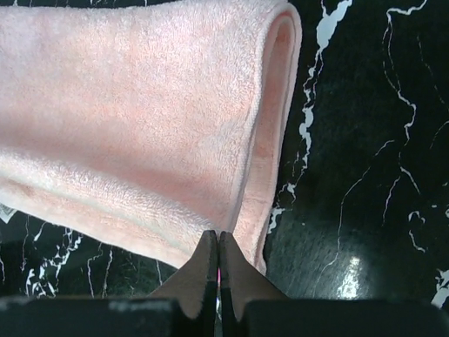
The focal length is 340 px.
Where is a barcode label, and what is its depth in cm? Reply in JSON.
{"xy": [5, 212], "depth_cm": 36.7}
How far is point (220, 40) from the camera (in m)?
0.187
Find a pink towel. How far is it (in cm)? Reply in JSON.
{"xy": [127, 126], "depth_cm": 23.1}
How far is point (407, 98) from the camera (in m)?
0.182
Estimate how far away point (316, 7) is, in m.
0.198
